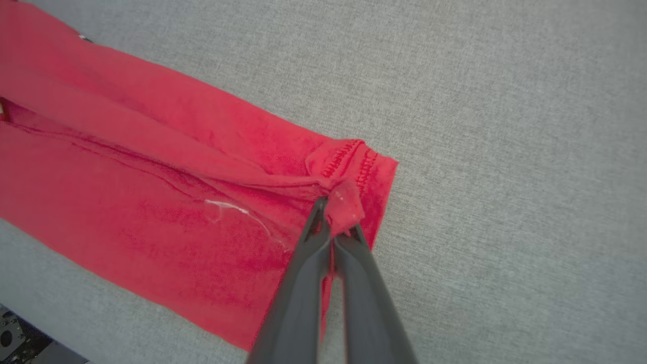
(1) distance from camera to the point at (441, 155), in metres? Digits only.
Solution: 0.144
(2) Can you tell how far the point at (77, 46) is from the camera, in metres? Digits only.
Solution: 0.166
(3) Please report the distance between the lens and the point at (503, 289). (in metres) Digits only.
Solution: 0.132
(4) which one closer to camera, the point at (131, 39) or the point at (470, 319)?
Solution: point at (470, 319)
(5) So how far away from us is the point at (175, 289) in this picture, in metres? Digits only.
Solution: 0.140
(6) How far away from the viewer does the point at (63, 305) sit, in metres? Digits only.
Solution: 0.156
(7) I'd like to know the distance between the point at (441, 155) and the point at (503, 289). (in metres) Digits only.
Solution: 0.080
